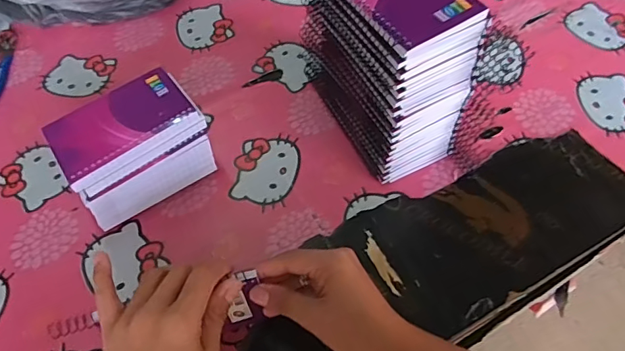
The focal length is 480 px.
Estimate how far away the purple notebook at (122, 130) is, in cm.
46.6
